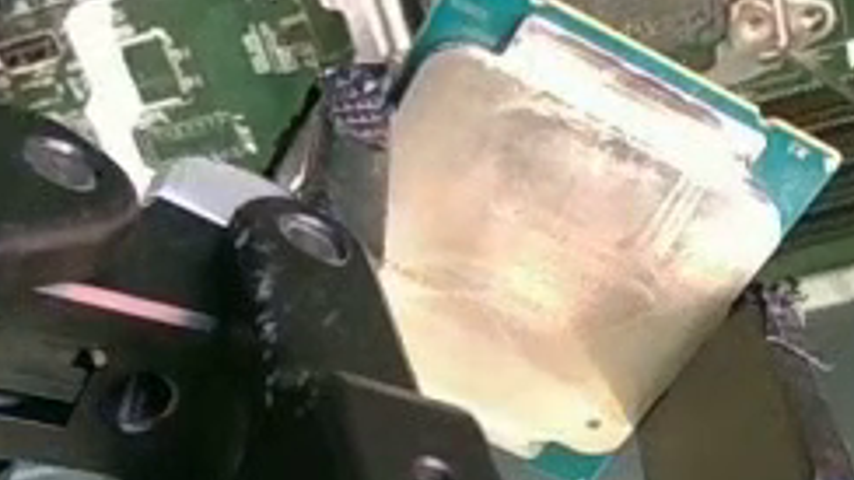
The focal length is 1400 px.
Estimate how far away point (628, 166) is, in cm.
13.8
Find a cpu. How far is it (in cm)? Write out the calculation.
Position in the image: (582, 247)
Edges: (385, 124), (713, 326)
Apparent span = √((713 − 385)² + (326 − 124)²) = 385 px
Physical span ≈ 4.0 cm
Depth = focal length × physical span ÷ apparent span = 1400 × 4.0 ÷ 385 = 14.5 cm
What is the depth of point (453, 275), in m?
0.144
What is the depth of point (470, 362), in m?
0.149
